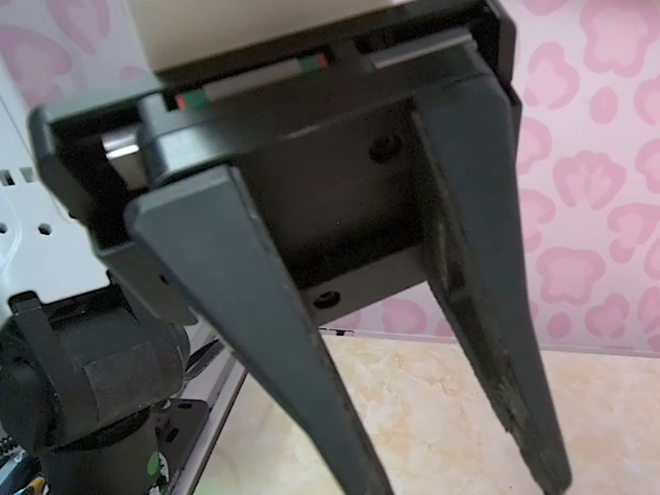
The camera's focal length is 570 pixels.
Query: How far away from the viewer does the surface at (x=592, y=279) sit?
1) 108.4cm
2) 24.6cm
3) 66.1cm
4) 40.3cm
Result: 3)
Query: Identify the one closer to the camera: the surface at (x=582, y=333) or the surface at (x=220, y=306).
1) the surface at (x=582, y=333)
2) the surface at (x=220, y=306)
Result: 2)
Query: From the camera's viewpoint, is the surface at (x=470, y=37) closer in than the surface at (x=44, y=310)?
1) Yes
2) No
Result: 1)
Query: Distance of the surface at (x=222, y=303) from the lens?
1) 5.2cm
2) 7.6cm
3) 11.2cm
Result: 3)
